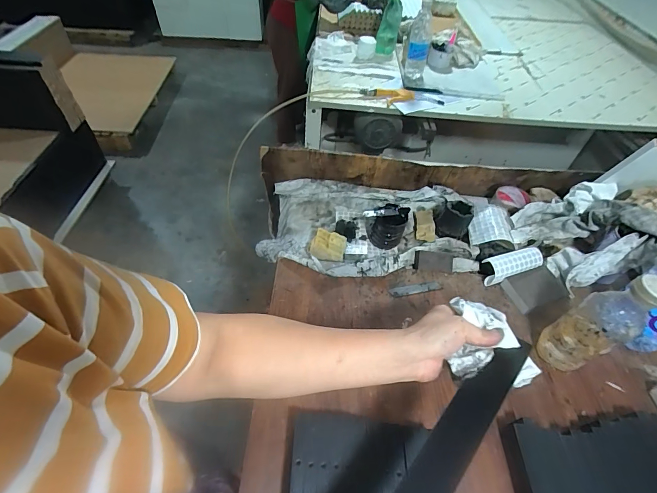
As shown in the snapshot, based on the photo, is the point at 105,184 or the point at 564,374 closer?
the point at 564,374

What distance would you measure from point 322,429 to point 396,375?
0.480 feet

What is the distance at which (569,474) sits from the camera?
443 millimetres

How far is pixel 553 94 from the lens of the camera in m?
1.162

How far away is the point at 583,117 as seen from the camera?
1.094 m

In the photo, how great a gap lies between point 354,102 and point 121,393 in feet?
3.276

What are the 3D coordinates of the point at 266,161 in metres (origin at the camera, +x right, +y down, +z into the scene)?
(-0.139, -0.192, 0.790)

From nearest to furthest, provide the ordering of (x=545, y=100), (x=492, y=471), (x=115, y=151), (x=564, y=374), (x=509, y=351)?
(x=509, y=351)
(x=492, y=471)
(x=564, y=374)
(x=545, y=100)
(x=115, y=151)

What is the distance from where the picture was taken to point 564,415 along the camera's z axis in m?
0.526

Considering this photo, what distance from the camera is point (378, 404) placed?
0.512 m

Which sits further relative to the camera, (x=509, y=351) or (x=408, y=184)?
(x=408, y=184)

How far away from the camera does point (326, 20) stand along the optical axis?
4.506ft

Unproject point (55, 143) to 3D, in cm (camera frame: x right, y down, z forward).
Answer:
(-131.3, -49.5, 168.3)

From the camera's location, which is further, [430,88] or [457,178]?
[430,88]

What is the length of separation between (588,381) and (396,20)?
1167mm

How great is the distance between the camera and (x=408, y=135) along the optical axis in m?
1.515

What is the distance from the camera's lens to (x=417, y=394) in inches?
20.57

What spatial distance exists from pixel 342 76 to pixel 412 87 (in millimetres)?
231

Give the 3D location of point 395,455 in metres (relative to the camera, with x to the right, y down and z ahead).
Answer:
(0.083, 0.260, 0.434)

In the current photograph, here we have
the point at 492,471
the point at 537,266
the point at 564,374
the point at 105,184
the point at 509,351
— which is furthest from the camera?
the point at 105,184

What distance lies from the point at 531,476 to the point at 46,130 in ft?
7.122

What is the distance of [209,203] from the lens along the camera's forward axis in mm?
2043

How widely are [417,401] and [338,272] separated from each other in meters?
0.250
